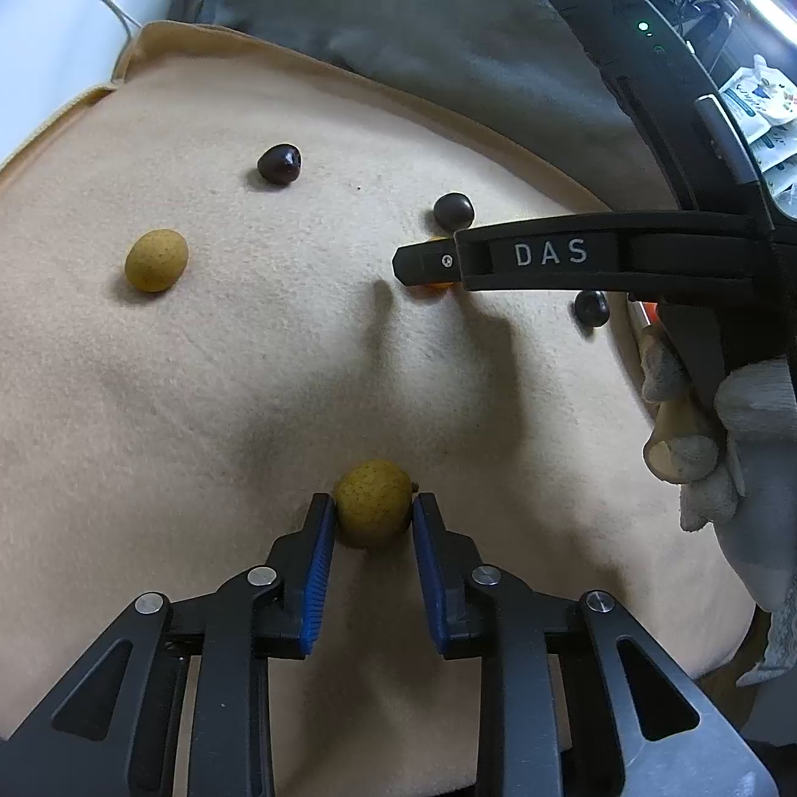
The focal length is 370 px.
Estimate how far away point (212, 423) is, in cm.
12.0
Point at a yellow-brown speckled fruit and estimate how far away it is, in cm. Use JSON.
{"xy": [373, 503], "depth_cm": 11.5}
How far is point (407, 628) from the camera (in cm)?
12.1
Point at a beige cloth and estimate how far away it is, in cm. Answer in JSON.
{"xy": [137, 430], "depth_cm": 10.9}
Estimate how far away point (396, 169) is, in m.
0.20
